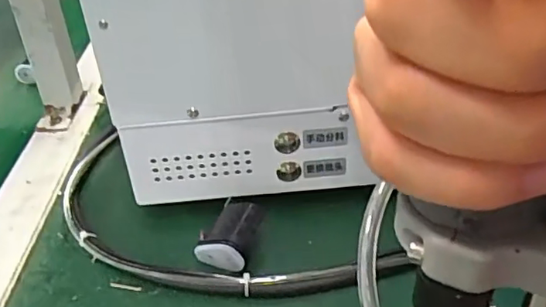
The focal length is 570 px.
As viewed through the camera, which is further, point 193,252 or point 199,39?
point 193,252

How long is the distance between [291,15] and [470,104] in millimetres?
239

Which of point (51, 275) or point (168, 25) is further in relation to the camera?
point (51, 275)

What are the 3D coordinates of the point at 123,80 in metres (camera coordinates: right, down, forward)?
(-0.092, -0.045, 0.347)

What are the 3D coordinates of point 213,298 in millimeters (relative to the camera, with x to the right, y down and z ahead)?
(-37, 90, 352)

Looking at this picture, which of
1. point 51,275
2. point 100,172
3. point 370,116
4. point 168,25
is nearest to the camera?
point 370,116

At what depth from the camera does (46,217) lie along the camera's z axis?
42.8cm

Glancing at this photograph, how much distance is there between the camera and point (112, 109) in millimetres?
358

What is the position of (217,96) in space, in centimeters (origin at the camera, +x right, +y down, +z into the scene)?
(-3.5, -3.7, 36.3)

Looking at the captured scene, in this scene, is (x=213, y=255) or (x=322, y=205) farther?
(x=322, y=205)

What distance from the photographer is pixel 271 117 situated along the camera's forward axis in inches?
14.58

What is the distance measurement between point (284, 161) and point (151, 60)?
114mm

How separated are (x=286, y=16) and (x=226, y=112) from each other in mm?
72

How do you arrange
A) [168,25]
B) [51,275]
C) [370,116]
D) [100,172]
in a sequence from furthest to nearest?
[100,172]
[51,275]
[168,25]
[370,116]

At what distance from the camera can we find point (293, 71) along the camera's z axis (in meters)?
0.361

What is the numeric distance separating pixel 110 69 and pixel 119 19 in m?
0.032

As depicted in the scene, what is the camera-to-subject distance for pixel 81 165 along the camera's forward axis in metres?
0.452

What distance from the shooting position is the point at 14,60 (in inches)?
24.76

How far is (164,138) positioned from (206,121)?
0.104 feet

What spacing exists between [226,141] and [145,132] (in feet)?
0.176

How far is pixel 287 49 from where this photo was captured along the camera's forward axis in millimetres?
355

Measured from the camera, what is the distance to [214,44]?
0.348 metres

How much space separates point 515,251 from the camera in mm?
143
